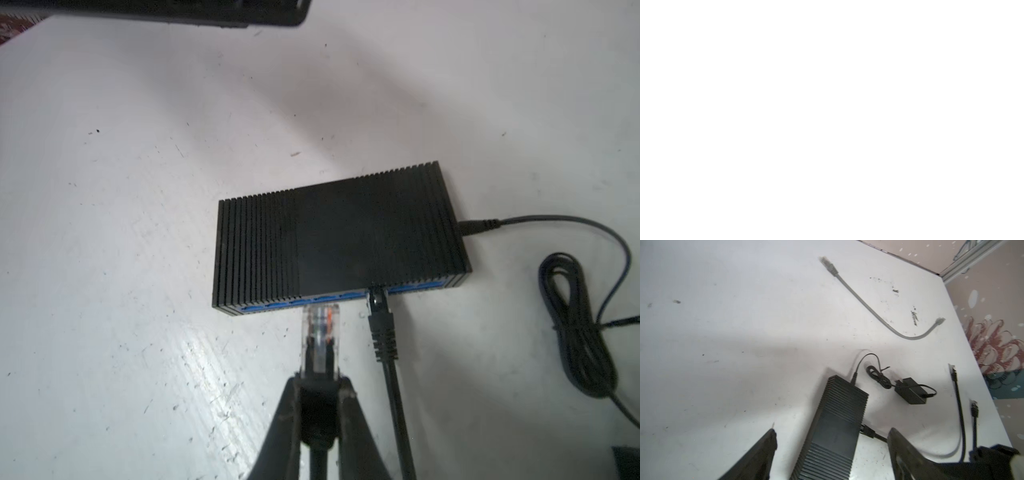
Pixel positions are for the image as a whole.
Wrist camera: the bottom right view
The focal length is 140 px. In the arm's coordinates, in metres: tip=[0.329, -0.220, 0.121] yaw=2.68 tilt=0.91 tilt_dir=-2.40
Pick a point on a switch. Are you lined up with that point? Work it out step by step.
Switch: at (837, 427)
Spot straight below the gripper: (797, 423)
Gap right in the picture ≈ 0.050 m
Gap up in the picture ≈ -0.004 m
Picture right, in the arm's axes = (cos(yaw), sin(yaw)) = (cos(2.68), sin(2.68)) = (-0.895, 0.445)
Picture up, in the arm's axes = (-sin(yaw), cos(yaw)) = (-0.445, -0.895)
Move = gap right × picture right + gap up × picture up = 0.050 × (-0.895, 0.445) + (-0.004) × (-0.445, -0.895) = (-0.043, 0.026) m
Target = tip + move = (0.329, -0.220) + (-0.043, 0.026) = (0.286, -0.194) m
Length of the move = √((-0.043)² + 0.026²) = 0.050 m
Lined up (within 0.02 m)? 0.050 ≥ 0.02, so no
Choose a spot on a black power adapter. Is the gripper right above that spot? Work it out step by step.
Black power adapter: at (909, 391)
Spot straight below the gripper: (797, 423)
Gap right in the picture ≈ 0.206 m
Gap up in the picture ≈ 0.047 m
Picture right, in the arm's axes = (cos(yaw), sin(yaw)) = (cos(2.68), sin(2.68)) = (-0.895, 0.445)
Picture up, in the arm's axes = (-sin(yaw), cos(yaw)) = (-0.445, -0.895)
Move = gap right × picture right + gap up × picture up = 0.206 × (-0.895, 0.445) + 0.047 × (-0.445, -0.895) = (-0.205, 0.050) m
Target = tip + move = (0.329, -0.220) + (-0.205, 0.050) = (0.124, -0.170) m
Length of the move = √((-0.205)² + 0.050²) = 0.211 m
Lined up (within 0.02 m)? 0.211 ≥ 0.02, so no
